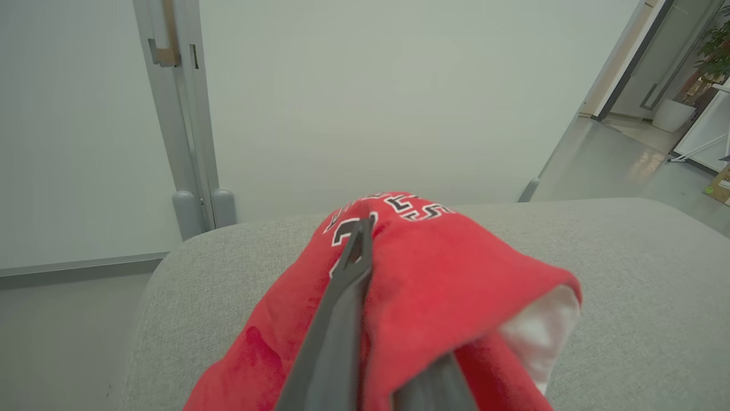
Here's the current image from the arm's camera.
The 3D distance between pixel (244,132) and pixel (257,16) comes to 0.19 m.
Between pixel (257,16) and pixel (397,50), the more distant from the lens is pixel (397,50).
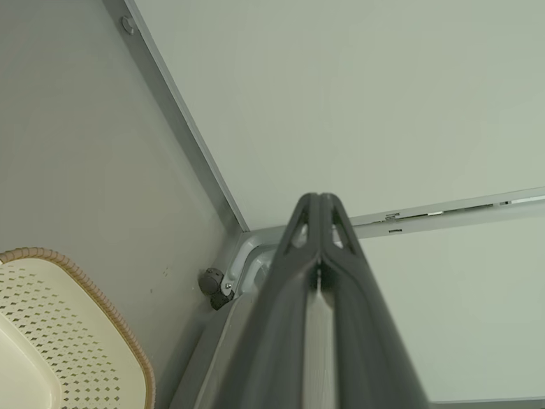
The 3D distance between pixel (128,396) and pixel (387,256) comes to 0.69 m.
Between pixel (128,396) and pixel (476,356), the more distant from the lens is pixel (476,356).
